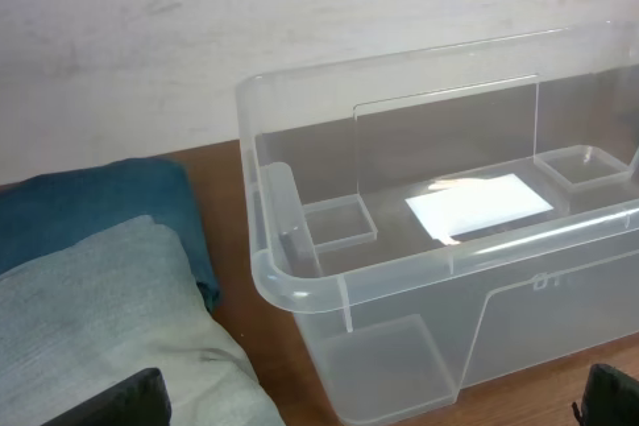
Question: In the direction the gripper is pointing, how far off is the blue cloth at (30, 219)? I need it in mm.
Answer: 251

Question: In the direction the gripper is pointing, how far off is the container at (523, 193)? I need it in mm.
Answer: 343

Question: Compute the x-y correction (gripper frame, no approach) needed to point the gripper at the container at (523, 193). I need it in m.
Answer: right: 0.146 and down: 0.078

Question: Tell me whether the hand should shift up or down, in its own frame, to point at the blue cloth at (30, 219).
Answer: down

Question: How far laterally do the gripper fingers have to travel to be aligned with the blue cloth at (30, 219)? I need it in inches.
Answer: left: 11.5

